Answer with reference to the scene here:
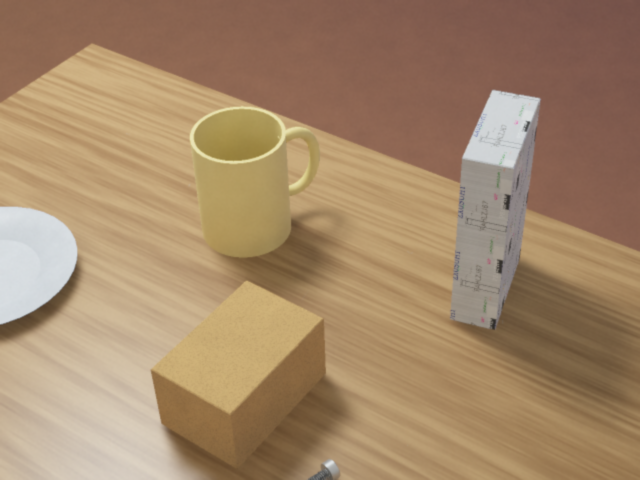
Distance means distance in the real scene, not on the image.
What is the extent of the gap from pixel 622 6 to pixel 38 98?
1909 millimetres

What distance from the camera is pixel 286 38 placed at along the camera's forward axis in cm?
262.2

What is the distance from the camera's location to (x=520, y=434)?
810 millimetres

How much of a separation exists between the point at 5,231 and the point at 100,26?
1797mm

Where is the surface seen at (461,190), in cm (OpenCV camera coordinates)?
(10.6, -3.7, 80.8)

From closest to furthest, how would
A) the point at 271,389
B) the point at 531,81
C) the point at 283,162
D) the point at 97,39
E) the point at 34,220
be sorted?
the point at 271,389 < the point at 283,162 < the point at 34,220 < the point at 531,81 < the point at 97,39

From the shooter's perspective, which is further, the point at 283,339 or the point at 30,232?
the point at 30,232

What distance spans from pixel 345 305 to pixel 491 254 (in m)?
0.144

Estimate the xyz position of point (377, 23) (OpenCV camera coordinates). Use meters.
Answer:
(0.142, -0.536, 2.663)

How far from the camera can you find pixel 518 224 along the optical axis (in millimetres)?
886

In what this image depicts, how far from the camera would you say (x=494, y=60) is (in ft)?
8.277

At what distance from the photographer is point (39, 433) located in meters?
0.823

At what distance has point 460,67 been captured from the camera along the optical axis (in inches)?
98.60

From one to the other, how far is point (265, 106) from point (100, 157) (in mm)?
1345

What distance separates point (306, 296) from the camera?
927 millimetres

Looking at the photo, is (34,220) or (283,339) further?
(34,220)

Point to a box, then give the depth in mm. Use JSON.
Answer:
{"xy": [493, 207], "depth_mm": 807}

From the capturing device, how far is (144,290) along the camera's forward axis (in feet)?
3.077
